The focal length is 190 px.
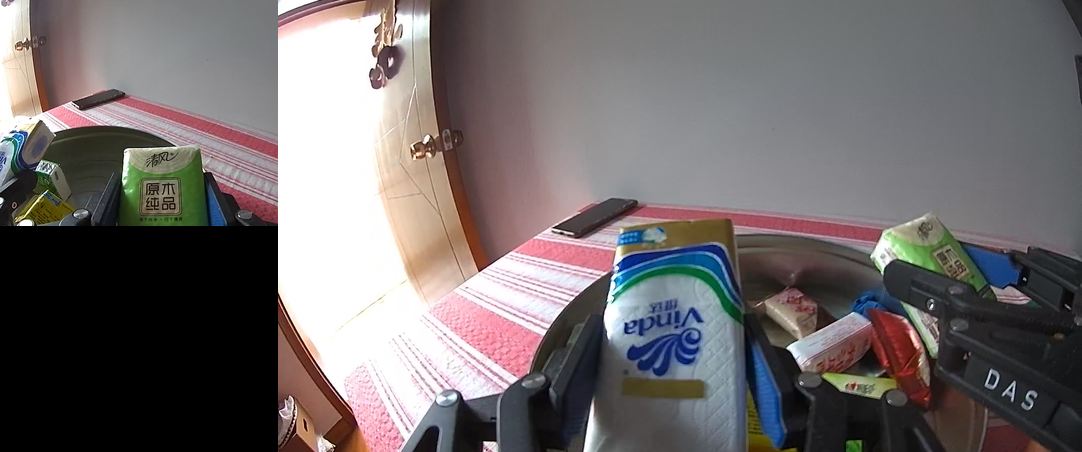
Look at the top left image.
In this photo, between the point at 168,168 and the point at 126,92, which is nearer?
the point at 168,168

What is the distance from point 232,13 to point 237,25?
27 mm

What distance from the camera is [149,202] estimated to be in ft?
0.297

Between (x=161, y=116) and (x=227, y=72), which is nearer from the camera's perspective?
(x=227, y=72)

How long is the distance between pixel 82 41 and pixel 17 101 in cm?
76.5

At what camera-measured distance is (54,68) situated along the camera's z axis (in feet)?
2.952

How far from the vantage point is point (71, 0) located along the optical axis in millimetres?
662

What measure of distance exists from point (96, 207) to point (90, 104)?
18.44 inches

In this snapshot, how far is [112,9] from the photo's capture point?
541 mm

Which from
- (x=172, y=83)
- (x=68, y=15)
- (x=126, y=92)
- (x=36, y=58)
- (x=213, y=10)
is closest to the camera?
(x=213, y=10)

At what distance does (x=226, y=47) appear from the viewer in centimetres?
36.6

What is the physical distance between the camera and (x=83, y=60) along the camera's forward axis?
721 mm

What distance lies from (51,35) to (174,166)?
3.110ft

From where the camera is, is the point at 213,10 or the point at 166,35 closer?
the point at 213,10

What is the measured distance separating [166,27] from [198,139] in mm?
287

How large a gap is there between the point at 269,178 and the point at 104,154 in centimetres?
25.1

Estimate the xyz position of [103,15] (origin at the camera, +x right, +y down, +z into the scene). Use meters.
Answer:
(-0.123, -0.322, 0.574)

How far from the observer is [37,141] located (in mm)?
144

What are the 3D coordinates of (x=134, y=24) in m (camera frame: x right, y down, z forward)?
(-0.016, -0.253, 0.505)

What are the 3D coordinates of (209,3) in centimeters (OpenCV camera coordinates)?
(14.7, -24.3, 35.2)

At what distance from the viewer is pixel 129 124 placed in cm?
42.4

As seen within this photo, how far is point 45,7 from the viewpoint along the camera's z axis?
0.801m

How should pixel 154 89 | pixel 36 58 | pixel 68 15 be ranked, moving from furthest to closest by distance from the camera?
pixel 36 58, pixel 68 15, pixel 154 89
